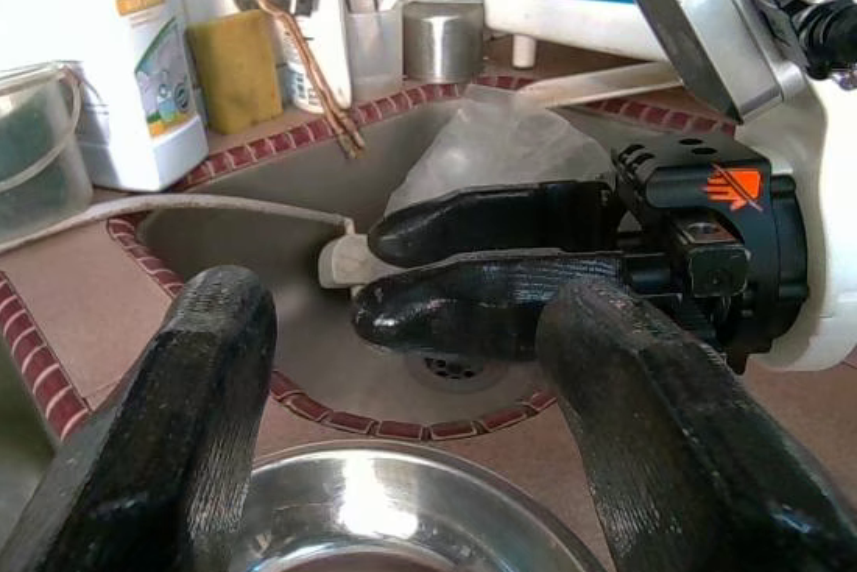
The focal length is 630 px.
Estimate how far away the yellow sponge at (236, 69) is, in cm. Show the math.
Actual size: about 8.9 cm
Edge pixels: (224, 18), (250, 124)
Apparent size = sqrt((250 - 224)^2 + (124 - 18)^2) = 109 px
Distance = focal length * actual size / apparent size = 630 * 8.9 / 109 = 51.4 cm
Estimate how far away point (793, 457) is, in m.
0.061
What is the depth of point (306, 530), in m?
0.205
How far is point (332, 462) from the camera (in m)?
0.209
